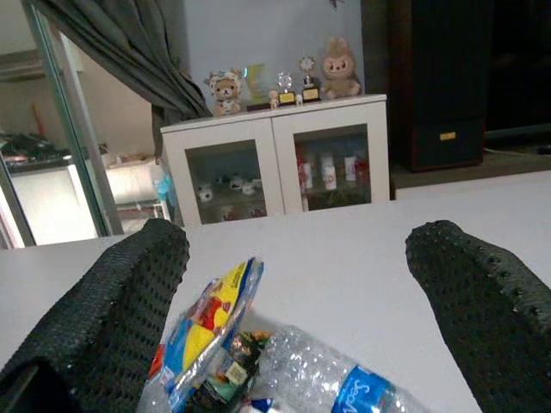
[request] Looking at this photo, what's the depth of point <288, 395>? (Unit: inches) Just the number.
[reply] 9.9
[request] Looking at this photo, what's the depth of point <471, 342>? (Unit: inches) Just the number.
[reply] 3.0
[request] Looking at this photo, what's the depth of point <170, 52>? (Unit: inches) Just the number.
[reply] 48.3
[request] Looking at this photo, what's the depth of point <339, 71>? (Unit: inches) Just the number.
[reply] 46.3
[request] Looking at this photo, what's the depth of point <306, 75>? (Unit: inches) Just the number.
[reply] 48.2
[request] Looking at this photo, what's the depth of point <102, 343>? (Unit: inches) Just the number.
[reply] 2.4
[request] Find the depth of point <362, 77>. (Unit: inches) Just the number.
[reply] 48.0
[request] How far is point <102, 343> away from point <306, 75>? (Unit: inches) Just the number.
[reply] 49.8
